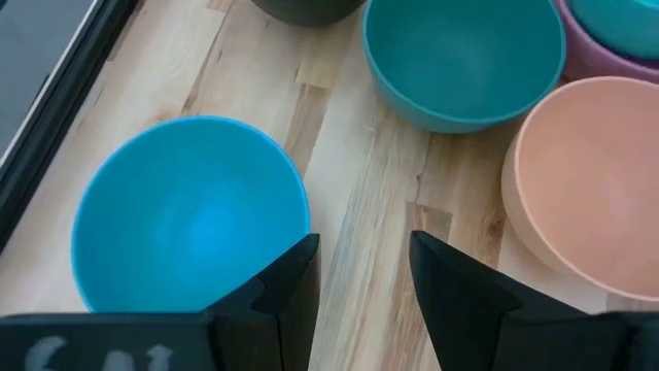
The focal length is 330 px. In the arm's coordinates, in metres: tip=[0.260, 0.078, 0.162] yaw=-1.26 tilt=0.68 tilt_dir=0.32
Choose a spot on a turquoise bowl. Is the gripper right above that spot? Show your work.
Turquoise bowl: pixel (465, 57)
Spot straight below the gripper: (348, 279)
Gap right in the picture ≈ 0.114 m
Gap up in the picture ≈ 0.200 m
Picture right, in the arm's axes = (cos(yaw), sin(yaw)) = (cos(-1.26), sin(-1.26)) = (0.306, -0.952)
Picture up, in the arm's axes = (-sin(yaw), cos(yaw)) = (0.952, 0.306)
Move = gap right × picture right + gap up × picture up = 0.114 × (0.306, -0.952) + 0.200 × (0.952, 0.306) = (0.225, -0.047) m
Target = tip + move = (0.260, 0.078) + (0.225, -0.047) = (0.485, 0.031) m
Distance to move = √(0.225² + (-0.047)²) = 0.230 m
Lined up (within 0.02 m)? 0.230 ≥ 0.02, so no
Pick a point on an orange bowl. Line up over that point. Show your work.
Orange bowl: pixel (580, 175)
Spot straight below the gripper: (348, 279)
Gap right in the picture ≈ 0.203 m
Gap up in the picture ≈ 0.085 m
Picture right, in the arm's axes = (cos(yaw), sin(yaw)) = (cos(-1.26), sin(-1.26)) = (0.306, -0.952)
Picture up, in the arm's axes = (-sin(yaw), cos(yaw)) = (0.952, 0.306)
Move = gap right × picture right + gap up × picture up = 0.203 × (0.306, -0.952) + 0.085 × (0.952, 0.306) = (0.143, -0.167) m
Target = tip + move = (0.260, 0.078) + (0.143, -0.167) = (0.403, -0.089) m
Distance to move = √(0.143² + (-0.167)²) = 0.220 m
Lined up already (within 0.02 m)? 0.220 ≥ 0.02, so no
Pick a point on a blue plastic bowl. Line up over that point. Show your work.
Blue plastic bowl: pixel (193, 210)
Spot straight below the gripper: (348, 279)
Gap right in the picture ≈ -0.128 m
Gap up in the picture ≈ 0.054 m
Picture right, in the arm's axes = (cos(yaw), sin(yaw)) = (cos(-1.26), sin(-1.26)) = (0.306, -0.952)
Picture up, in the arm's axes = (-sin(yaw), cos(yaw)) = (0.952, 0.306)
Move = gap right × picture right + gap up × picture up = -0.128 × (0.306, -0.952) + 0.054 × (0.952, 0.306) = (0.012, 0.138) m
Target = tip + move = (0.260, 0.078) + (0.012, 0.138) = (0.272, 0.216) m
Distance to move = √(0.012² + 0.138²) = 0.139 m
Lined up already (within 0.02 m)? 0.139 ≥ 0.02, so no
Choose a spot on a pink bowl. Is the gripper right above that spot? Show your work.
Pink bowl: pixel (591, 62)
Spot straight below the gripper: (348, 279)
Gap right in the picture ≈ 0.199 m
Gap up in the picture ≈ 0.164 m
Picture right, in the arm's axes = (cos(yaw), sin(yaw)) = (cos(-1.26), sin(-1.26)) = (0.306, -0.952)
Picture up, in the arm's axes = (-sin(yaw), cos(yaw)) = (0.952, 0.306)
Move = gap right × picture right + gap up × picture up = 0.199 × (0.306, -0.952) + 0.164 × (0.952, 0.306) = (0.217, -0.139) m
Target = tip + move = (0.260, 0.078) + (0.217, -0.139) = (0.477, -0.061) m
Distance to move = √(0.217² + (-0.139)²) = 0.258 m
Lined up (within 0.02 m)? 0.258 ≥ 0.02, so no
